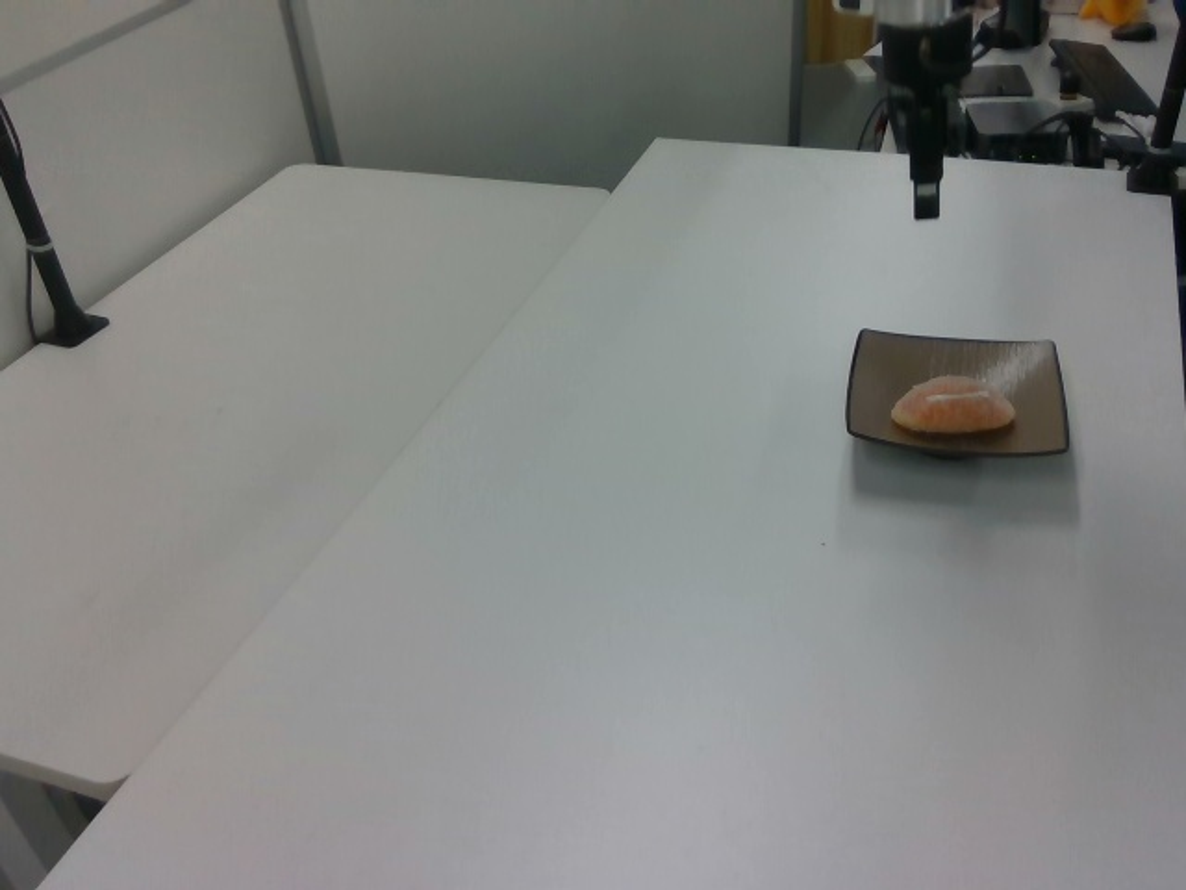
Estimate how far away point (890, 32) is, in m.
0.978
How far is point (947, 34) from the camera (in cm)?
94.3
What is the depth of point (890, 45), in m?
0.968
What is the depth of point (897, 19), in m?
0.942
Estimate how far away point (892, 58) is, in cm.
97.3
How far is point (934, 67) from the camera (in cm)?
95.7
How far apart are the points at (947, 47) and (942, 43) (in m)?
0.007
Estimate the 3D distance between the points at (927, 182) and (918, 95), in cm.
7.4
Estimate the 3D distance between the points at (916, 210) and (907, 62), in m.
0.129
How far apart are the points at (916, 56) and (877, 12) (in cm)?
5.1
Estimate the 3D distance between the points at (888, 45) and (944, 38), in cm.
4.8
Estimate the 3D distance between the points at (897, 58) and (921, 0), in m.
0.054
